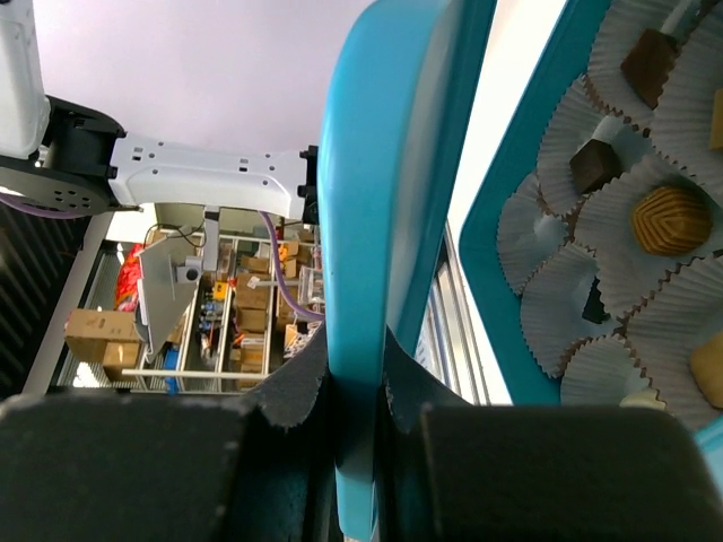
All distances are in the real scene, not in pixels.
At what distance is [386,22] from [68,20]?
0.79 metres

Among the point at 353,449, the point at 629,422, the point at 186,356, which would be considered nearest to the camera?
the point at 629,422

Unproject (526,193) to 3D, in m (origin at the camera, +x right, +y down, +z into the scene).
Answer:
(0.107, -0.050, 0.288)

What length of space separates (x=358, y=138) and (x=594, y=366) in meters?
0.22

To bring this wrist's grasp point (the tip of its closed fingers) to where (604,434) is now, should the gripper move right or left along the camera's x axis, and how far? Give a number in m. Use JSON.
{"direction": "right", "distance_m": 0.021}

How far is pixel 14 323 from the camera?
3.67 meters

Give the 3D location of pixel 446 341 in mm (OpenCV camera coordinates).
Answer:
(84, 72, 448)

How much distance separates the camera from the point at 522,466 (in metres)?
0.03

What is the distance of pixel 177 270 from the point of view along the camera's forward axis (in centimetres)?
92.5

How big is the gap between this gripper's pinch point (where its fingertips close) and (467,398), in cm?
28.1

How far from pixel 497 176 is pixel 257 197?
273 millimetres

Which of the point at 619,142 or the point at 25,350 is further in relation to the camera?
the point at 25,350

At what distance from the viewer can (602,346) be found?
21.5 cm

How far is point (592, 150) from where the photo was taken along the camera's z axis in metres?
0.24

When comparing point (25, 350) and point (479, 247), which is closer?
point (479, 247)

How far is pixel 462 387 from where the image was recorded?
404mm

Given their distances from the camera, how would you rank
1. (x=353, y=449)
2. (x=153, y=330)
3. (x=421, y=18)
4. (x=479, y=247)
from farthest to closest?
(x=153, y=330) > (x=479, y=247) > (x=353, y=449) > (x=421, y=18)

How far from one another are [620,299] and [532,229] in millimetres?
95

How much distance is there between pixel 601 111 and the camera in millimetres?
226

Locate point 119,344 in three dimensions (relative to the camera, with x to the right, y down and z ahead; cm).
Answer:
(-210.9, 64.4, 379.7)

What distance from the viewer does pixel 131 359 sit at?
12.430 feet

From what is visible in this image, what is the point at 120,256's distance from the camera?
419.4 centimetres

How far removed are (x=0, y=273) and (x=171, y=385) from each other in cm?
159.1

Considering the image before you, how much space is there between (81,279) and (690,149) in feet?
15.59

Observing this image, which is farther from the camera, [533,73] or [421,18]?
[533,73]

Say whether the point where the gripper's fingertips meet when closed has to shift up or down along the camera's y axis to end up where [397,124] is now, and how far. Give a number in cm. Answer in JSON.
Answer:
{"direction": "up", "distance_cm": 3.7}

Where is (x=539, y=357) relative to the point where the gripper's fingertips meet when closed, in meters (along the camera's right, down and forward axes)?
(0.105, 0.032, 0.106)
